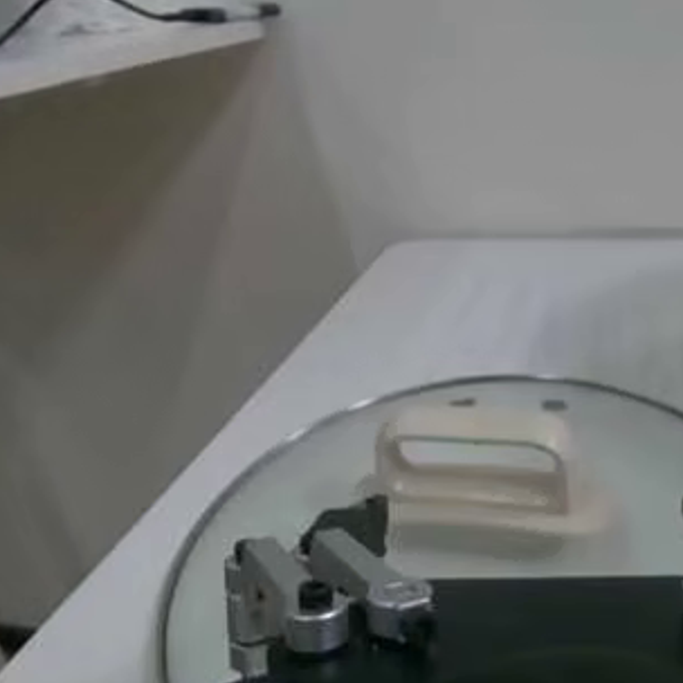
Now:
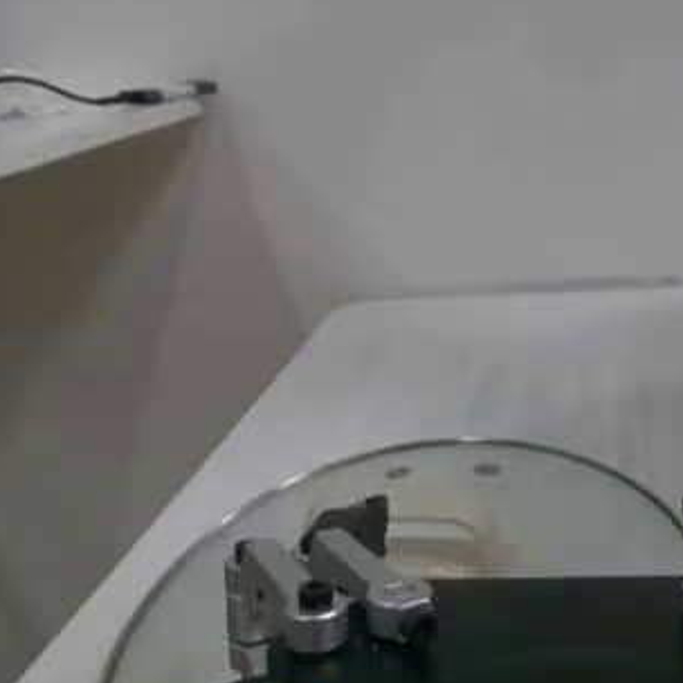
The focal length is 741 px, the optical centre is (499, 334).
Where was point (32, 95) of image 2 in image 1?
[96, 10]
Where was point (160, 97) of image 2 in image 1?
[223, 17]
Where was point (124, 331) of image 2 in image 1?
[176, 260]
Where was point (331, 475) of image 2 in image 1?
[390, 404]
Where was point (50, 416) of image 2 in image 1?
[100, 342]
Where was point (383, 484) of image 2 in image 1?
[449, 412]
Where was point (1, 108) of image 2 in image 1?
[64, 25]
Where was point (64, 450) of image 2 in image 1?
[113, 377]
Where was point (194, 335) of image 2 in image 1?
[245, 267]
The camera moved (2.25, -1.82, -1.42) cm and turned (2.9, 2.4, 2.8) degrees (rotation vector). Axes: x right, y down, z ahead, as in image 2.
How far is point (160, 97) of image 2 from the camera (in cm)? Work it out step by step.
Same point in image 1: (223, 17)
Lens distortion: small
With the camera's turn undone = (223, 17) rotated by (-2.9, -2.4, -2.8) degrees = (179, 70)
Parallax in y = 70 - 97 = -27 px
Pixels from centre = 70 - 334 = -264 px
Depth = (focal length * move down - pixels from centre * move ahead) / parallax = (741 * (-1.82) - (-264) * (-1.42)) / (-27) = (-1348.62 - 374.88) / (-27) = -1723.5 / (-27) = 63.8 cm
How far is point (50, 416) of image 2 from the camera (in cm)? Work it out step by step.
Same point in image 1: (100, 342)
Lens distortion: small
With the camera's turn undone = (100, 342) rotated by (-2.9, -2.4, -2.8) degrees = (60, 401)
Parallax in y = 401 - 416 = -15 px
Pixels from centre = 401 - 334 = 67 px
Depth = (focal length * move down - pixels from centre * move ahead) / parallax = (741 * (-1.82) - 67 * (-1.42)) / (-15) = (-1348.62 - (-95.14)) / (-15) = -1253.48 / (-15) = 83.6 cm
